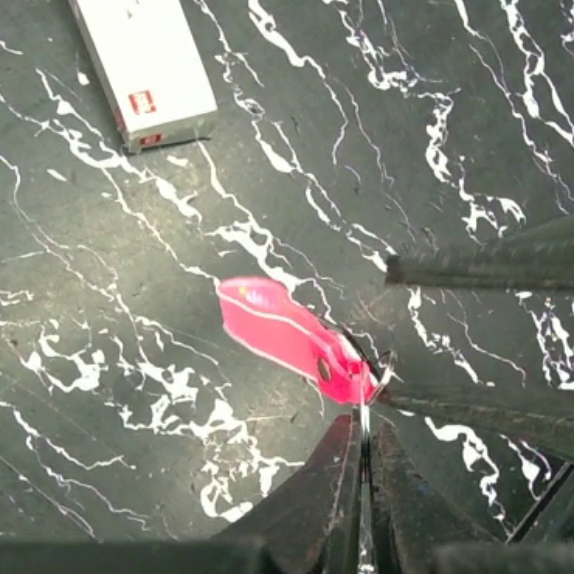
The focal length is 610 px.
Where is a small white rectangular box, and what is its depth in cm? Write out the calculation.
Position in the image: (126, 6)
Endpoints: (94, 65), (190, 29)
Size in pixels = √((190 - 94)² + (65 - 29)²) = 103 px
Actual size ≈ 5.7 cm
Depth = focal length × actual size / size in pixels = 610 × 5.7 / 103 = 33.8 cm
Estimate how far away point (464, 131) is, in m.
0.466
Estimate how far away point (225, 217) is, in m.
0.389
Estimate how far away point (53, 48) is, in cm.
34.5
